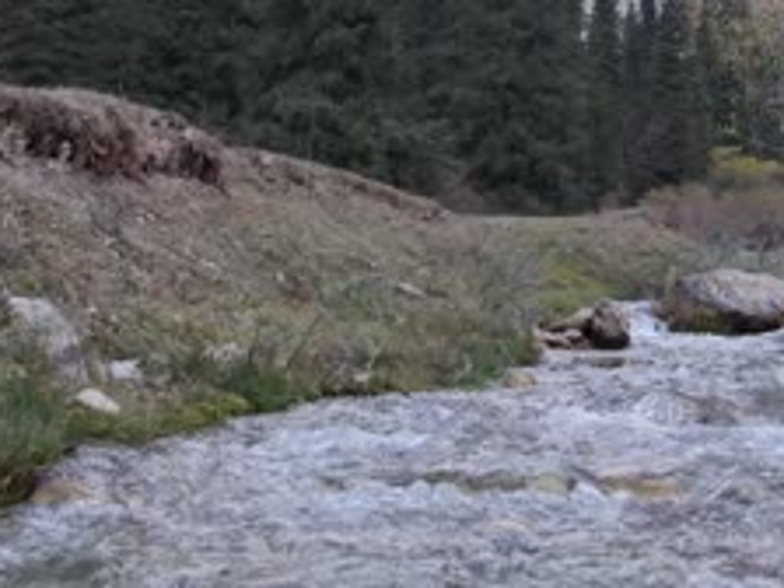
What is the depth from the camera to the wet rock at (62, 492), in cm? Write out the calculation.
Opposite edges: (28, 499), (94, 488)
True span across the view ≈ 38.4 cm
Apparent span = √((94 - 28)² + (499 - 488)²) = 67 px
Focal length ≈ 1530 px
Distance from the camera = focal length × true span / apparent span = 1530 × 38.4 / 67 = 876.9 cm
